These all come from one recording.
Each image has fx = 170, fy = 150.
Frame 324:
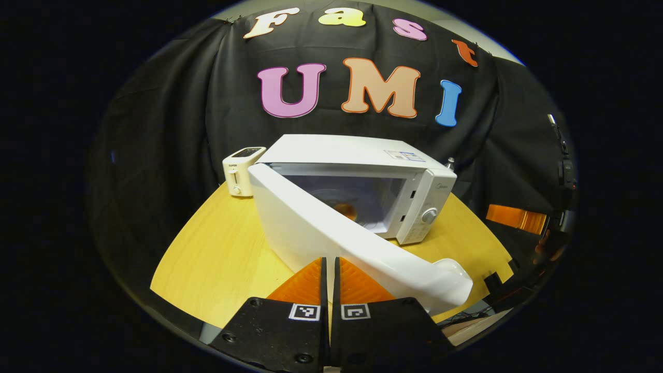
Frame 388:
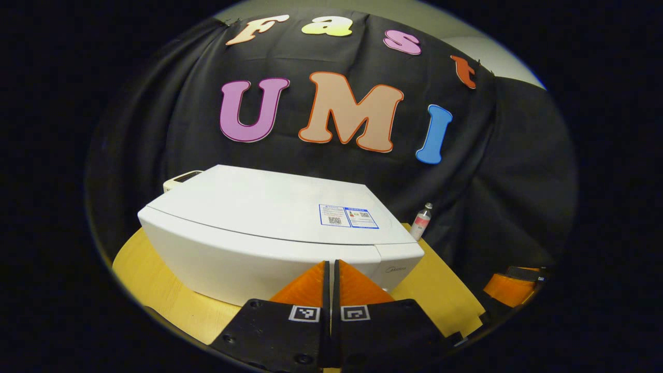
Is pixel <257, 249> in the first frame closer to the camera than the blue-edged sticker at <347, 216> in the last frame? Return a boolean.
false

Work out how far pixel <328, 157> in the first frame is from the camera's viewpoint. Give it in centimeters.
approx. 28.8 centimetres

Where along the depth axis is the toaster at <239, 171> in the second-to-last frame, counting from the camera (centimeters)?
approx. 51.1 centimetres

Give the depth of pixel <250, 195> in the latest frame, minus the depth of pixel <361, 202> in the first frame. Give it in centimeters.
-24.1 centimetres

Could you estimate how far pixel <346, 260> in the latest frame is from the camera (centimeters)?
approx. 15.2 centimetres

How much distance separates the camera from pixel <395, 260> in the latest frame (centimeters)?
approx. 16.3 centimetres

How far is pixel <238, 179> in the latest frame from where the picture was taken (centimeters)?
approx. 27.9 centimetres

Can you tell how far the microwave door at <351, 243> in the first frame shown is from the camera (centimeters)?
approx. 13.2 centimetres

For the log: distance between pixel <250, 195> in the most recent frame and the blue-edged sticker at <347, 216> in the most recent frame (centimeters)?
approx. 15.3 centimetres

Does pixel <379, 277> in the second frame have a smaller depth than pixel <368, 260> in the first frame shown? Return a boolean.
false

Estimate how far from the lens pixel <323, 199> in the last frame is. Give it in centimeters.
approx. 27.2 centimetres

